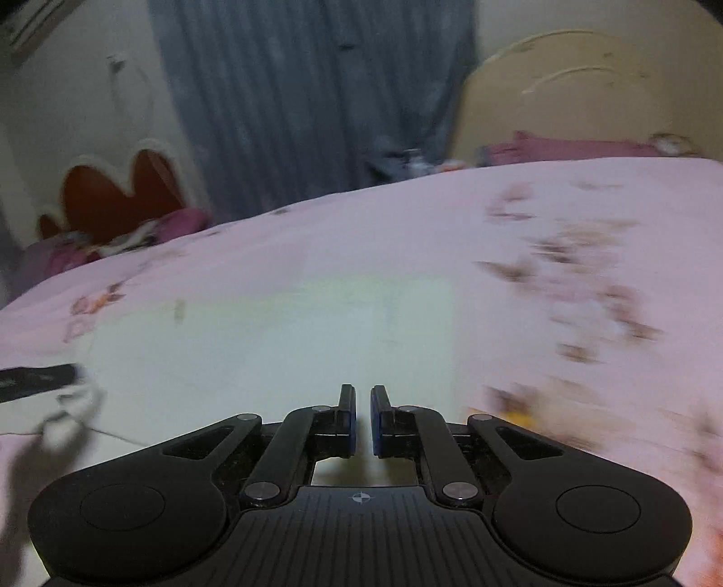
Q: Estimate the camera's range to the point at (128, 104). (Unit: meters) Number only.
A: 1.144
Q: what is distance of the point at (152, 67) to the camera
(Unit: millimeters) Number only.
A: 1050
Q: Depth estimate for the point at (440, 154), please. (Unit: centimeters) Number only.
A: 130.2
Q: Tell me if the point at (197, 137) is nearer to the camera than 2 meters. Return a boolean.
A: true
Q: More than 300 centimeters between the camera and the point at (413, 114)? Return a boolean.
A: false
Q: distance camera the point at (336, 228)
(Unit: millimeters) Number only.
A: 376
